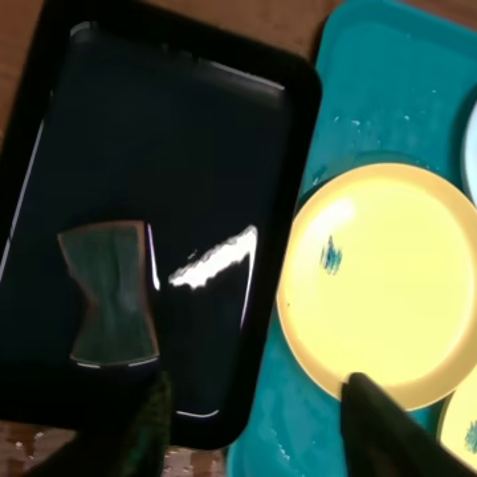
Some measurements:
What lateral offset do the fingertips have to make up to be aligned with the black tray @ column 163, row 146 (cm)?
6.8 centimeters to the left.
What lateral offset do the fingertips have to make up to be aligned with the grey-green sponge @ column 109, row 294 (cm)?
9.5 centimeters to the left.
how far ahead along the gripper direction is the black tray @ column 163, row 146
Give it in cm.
23.7 centimeters.
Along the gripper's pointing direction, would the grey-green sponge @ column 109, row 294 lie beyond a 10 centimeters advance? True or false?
True.
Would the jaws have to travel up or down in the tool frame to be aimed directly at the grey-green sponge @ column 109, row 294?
Down.
